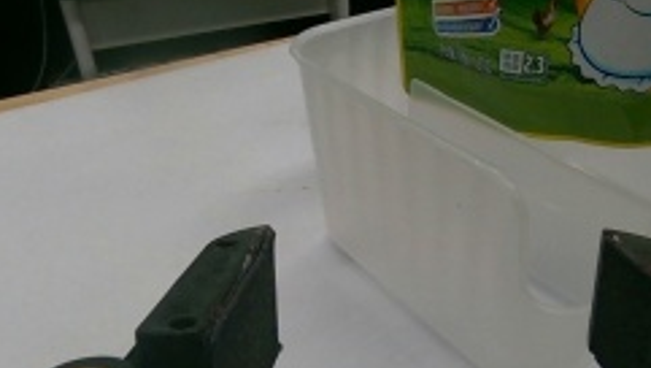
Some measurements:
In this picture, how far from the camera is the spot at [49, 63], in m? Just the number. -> 1.737
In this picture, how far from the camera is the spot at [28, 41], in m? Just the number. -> 1.714
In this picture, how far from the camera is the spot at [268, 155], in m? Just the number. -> 0.342
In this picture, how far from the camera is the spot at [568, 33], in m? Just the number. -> 0.218
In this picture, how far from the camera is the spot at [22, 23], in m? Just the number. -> 1.691
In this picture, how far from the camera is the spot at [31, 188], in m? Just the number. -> 0.319
